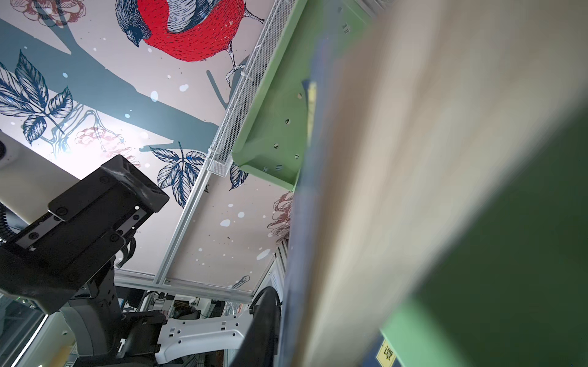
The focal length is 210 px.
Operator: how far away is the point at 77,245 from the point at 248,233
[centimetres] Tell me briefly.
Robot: About 59.2 centimetres, straight-line.
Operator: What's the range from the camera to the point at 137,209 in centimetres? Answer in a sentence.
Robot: The point at 137,209 sits about 23.5 centimetres away.
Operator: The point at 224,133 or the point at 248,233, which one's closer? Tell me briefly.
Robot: The point at 224,133, I think.
